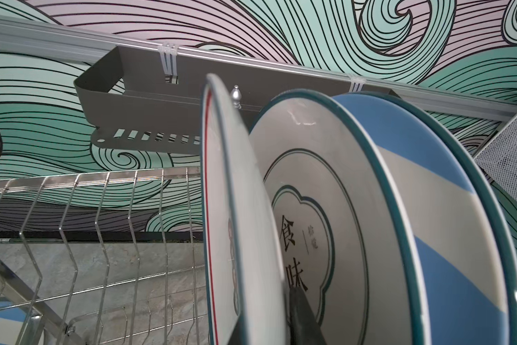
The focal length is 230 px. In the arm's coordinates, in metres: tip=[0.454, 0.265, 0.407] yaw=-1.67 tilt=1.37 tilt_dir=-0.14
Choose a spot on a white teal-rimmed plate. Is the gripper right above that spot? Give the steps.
White teal-rimmed plate: at (243, 259)
Where the gripper would land: (272, 299)
Offset right in the image ≈ -0.015 m
Offset up in the image ≈ -0.003 m
Image right, in the arm's axes = (cos(yaw), sin(yaw)) = (cos(-1.67), sin(-1.67)) = (-0.099, -0.995)
Image up, in the arm's axes = (-sin(yaw), cos(yaw)) = (0.995, -0.099)
Move = offset right × image right + offset up × image up = -0.015 × (-0.099, -0.995) + (-0.003) × (0.995, -0.099) = (-0.002, 0.015) m
Target = tip + move = (0.454, 0.265) + (-0.002, 0.015) = (0.452, 0.280) m
Length of the move = √((-0.002)² + 0.015²) = 0.015 m
Lined up (within 0.02 m)? 0.015 < 0.02, so yes
